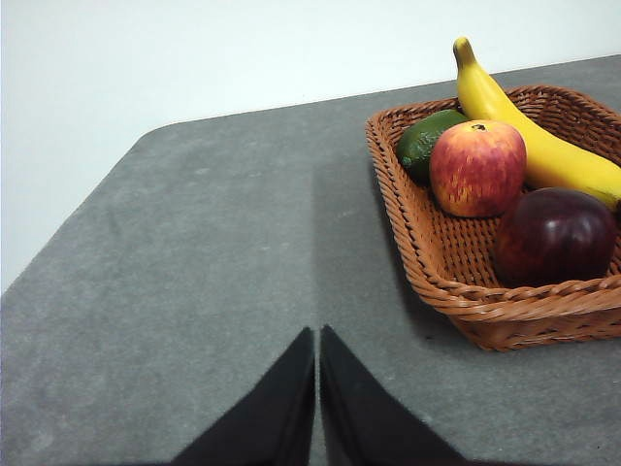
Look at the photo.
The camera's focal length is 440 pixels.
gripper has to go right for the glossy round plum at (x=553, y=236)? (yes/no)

yes

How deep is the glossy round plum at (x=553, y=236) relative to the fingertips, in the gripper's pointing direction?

about 4.6 in

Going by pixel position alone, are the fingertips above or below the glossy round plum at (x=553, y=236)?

below

